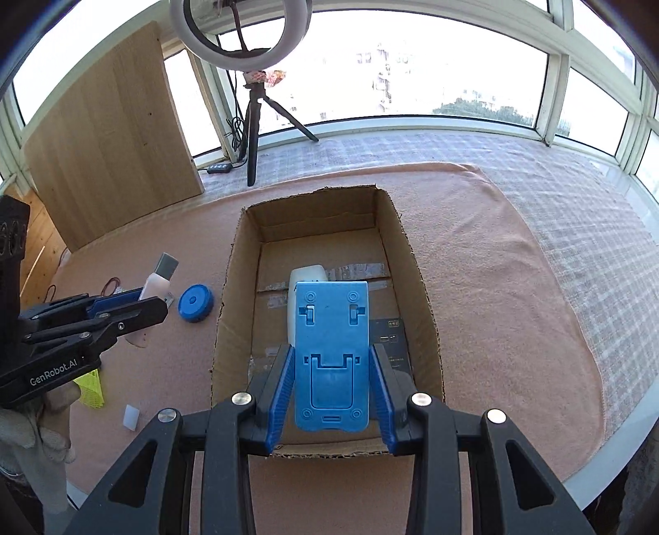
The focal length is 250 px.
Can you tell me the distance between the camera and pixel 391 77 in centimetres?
42.5

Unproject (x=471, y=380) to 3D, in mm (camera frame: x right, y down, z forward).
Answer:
(134, 90, 204)

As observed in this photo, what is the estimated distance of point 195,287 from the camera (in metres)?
0.292

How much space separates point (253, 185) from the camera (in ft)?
1.403

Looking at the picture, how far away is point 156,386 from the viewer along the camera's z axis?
0.235 metres

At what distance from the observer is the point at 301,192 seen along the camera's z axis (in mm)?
387

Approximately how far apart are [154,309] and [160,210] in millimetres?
438

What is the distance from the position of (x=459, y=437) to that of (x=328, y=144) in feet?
1.803

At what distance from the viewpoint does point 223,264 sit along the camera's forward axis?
32.4 centimetres

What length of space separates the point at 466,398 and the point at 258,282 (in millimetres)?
256

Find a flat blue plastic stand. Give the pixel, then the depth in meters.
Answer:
(332, 350), 0.119 meters

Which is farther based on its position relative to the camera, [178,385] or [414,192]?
[414,192]

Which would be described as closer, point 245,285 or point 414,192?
point 245,285

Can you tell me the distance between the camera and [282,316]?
0.265m

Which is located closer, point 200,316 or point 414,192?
point 200,316

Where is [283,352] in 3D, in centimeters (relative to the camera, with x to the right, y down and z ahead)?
(-2.1, 3.0, 11.1)

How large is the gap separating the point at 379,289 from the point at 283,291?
0.105m

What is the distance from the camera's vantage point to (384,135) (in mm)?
489
